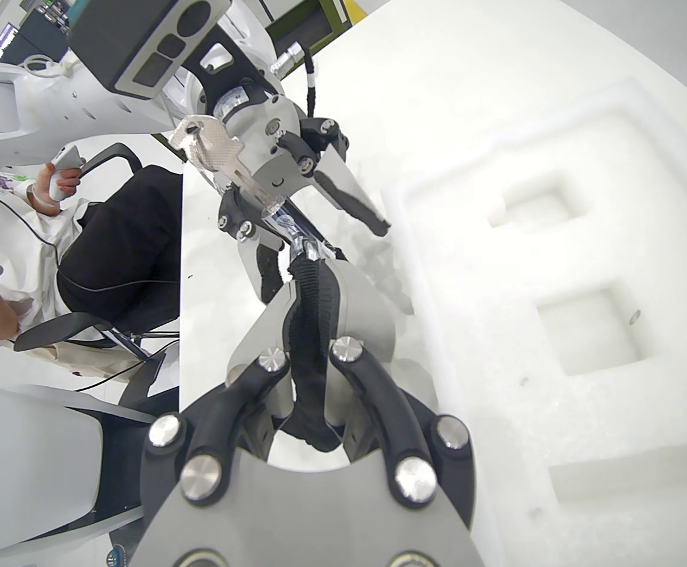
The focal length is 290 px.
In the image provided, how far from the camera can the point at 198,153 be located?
0.356 feet

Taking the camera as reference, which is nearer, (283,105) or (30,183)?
(283,105)

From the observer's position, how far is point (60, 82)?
0.777 feet

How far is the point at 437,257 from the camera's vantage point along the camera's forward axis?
0.737ft

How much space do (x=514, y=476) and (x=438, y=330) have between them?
96mm

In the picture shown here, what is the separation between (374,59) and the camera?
0.382m

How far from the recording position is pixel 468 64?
310 mm

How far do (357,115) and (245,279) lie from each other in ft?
0.858

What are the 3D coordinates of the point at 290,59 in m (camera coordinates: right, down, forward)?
(-0.041, -0.173, 0.207)

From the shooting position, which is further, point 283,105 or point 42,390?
point 42,390

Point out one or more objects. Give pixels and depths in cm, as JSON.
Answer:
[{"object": "white foam tray", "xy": [545, 157], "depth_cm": 21.8}]

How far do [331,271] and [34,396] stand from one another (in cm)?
50.0

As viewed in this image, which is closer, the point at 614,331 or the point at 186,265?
the point at 614,331

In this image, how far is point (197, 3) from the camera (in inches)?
4.03

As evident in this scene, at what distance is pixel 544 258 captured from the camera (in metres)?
0.200

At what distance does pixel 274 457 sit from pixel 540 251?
0.293 metres

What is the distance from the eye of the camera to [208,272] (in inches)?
15.88

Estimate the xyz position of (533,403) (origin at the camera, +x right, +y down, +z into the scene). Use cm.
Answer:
(11.7, 7.3, 17.5)
